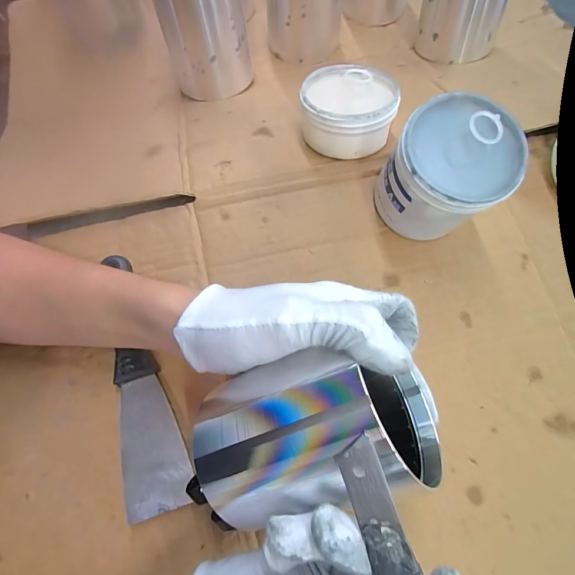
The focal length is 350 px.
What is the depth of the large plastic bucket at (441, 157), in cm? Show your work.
Edge pixels: (375, 210), (519, 125)
Actual span across the line of sight ≈ 13.1 cm
Apparent span = √((519 - 375)² + (210 - 125)²) = 167 px
Distance = focal length × actual span / apparent span = 350 × 13.1 / 167 = 27.5 cm
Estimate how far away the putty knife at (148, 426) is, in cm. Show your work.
Edge pixels: (142, 349), (158, 515)
Actual span across the line of sight ≈ 12.5 cm
Apparent span = √((158 - 142)² + (515 - 349)²) = 167 px
Distance = focal length × actual span / apparent span = 350 × 12.5 / 167 = 26.2 cm
